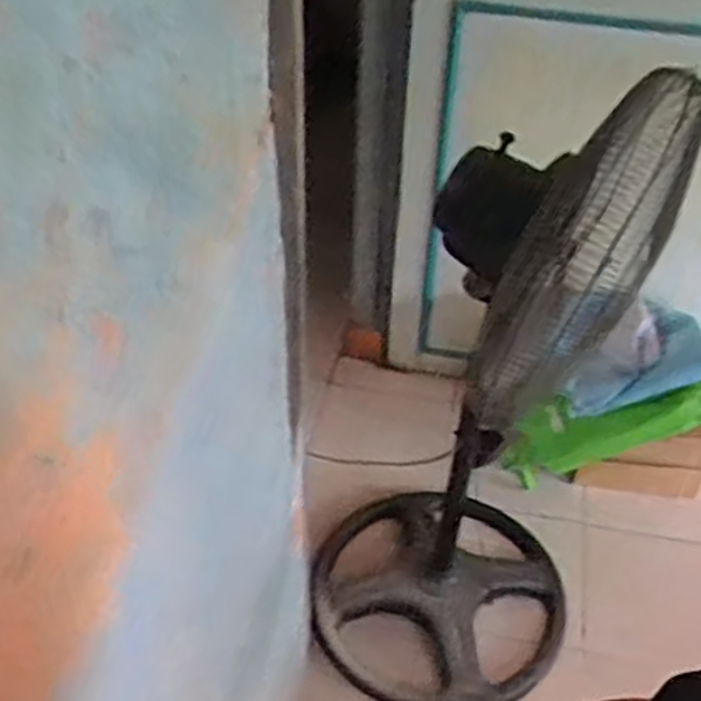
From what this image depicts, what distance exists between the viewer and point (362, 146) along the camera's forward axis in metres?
1.95

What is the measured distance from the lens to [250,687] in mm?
1435

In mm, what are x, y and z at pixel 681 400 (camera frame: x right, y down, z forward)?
(632, 96, 1706)

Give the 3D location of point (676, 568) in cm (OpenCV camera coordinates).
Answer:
(64.7, 43.2, 176.2)

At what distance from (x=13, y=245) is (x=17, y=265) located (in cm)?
1.1

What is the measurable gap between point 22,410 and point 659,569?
1580mm

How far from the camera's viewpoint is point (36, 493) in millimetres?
476

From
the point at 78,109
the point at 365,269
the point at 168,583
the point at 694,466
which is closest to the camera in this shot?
the point at 78,109

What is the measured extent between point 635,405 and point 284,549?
0.76 m

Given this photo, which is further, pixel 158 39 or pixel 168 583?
pixel 168 583

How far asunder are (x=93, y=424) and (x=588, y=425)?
1.38 meters

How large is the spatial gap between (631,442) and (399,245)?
0.75m

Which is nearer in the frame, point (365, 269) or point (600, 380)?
point (600, 380)

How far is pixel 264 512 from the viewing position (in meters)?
1.43

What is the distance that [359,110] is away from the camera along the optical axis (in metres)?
1.86

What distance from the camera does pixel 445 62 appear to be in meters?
1.76

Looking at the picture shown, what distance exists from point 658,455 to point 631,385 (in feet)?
0.68

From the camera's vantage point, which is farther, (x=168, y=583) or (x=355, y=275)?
(x=355, y=275)

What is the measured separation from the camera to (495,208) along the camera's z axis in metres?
1.12

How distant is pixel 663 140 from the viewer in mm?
1011

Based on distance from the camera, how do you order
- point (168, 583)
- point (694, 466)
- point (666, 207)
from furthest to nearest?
1. point (694, 466)
2. point (168, 583)
3. point (666, 207)

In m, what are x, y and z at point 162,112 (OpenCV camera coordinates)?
(-0.118, -0.149, 0.568)

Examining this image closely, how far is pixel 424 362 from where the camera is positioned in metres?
2.28
